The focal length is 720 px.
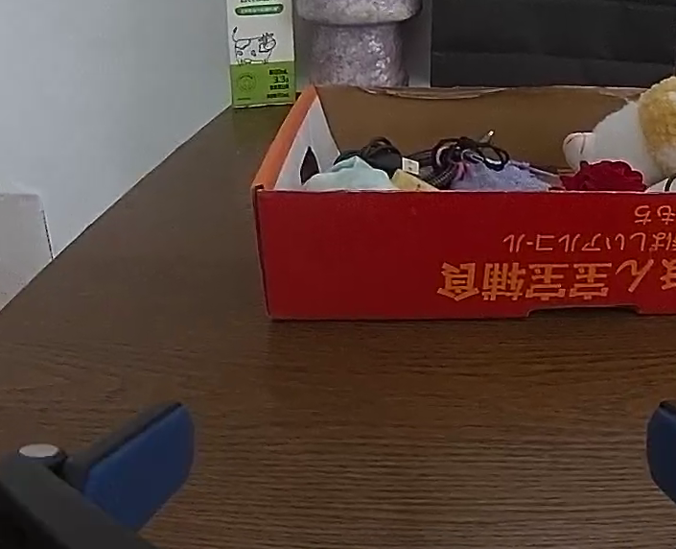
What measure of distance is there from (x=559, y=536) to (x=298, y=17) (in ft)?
2.132

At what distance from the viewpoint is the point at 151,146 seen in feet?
3.063

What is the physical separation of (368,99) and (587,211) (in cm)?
25.8

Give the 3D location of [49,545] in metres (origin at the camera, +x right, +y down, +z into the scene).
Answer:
(-0.035, 0.033, 0.077)

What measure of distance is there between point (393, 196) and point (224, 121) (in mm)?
446

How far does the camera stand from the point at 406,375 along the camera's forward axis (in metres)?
0.322

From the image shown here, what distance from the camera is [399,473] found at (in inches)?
10.51

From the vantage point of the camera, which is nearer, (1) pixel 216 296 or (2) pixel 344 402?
(2) pixel 344 402

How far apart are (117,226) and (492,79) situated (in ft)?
1.345

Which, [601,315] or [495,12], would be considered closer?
[601,315]

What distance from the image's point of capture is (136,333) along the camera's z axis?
36.5 centimetres

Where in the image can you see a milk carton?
(259, 15)

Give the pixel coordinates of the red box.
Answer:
(557, 254)

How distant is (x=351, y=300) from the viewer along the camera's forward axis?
35.7 cm

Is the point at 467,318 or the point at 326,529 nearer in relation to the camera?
the point at 326,529

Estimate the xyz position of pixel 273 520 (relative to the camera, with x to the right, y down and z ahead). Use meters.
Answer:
(-0.024, 0.088, 0.247)

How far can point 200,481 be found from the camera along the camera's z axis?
0.268 metres

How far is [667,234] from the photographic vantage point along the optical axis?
1.056 ft

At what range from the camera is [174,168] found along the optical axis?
0.605m
